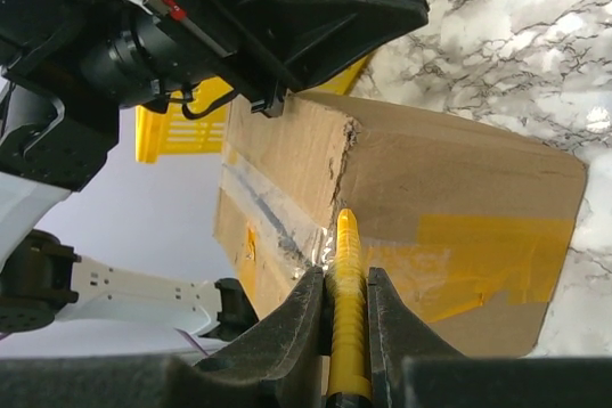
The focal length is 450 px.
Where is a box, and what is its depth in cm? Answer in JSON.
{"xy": [464, 205], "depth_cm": 24.3}
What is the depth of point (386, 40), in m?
0.246
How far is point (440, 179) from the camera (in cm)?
22.9
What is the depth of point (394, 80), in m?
0.499
